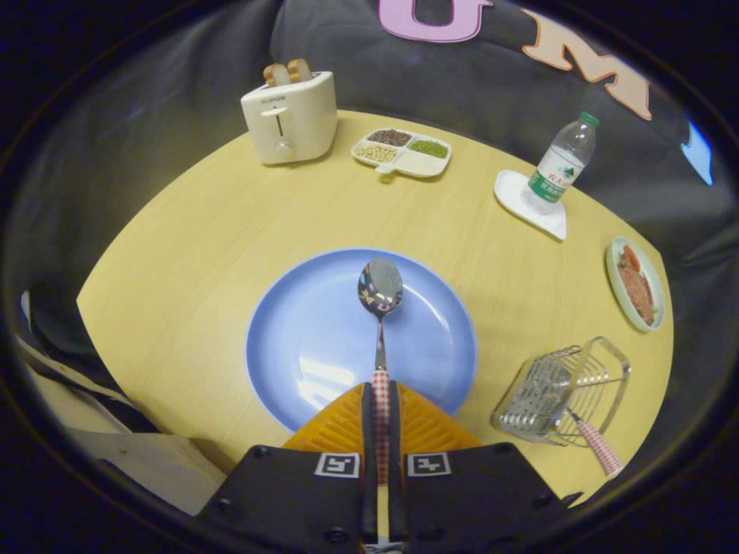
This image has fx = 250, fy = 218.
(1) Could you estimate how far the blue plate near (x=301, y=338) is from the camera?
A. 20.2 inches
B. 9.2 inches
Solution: B
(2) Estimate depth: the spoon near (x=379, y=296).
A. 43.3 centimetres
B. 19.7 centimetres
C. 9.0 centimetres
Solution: B
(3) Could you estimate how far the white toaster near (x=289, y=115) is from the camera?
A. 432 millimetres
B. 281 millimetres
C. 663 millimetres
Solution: B
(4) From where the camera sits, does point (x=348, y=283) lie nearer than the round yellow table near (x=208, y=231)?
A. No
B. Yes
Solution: B
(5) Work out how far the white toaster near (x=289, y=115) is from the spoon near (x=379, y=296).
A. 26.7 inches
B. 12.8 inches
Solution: B
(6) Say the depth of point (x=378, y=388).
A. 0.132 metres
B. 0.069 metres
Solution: A
